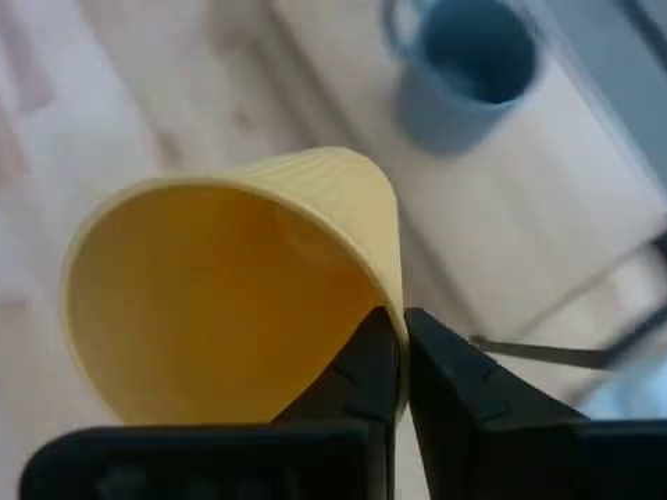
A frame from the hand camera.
Compared to point x=378, y=392, how much farther from the lens is the mug at pixel x=466, y=70 in centimeters? Roughly is fine. If it isn't there, say "NOT_FOUND".
29 centimeters
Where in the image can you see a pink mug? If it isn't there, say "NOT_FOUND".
NOT_FOUND
Next, the distance between point x=368, y=70 and point x=18, y=464. Measure in centimeters. Roughly is fine.
40 centimeters
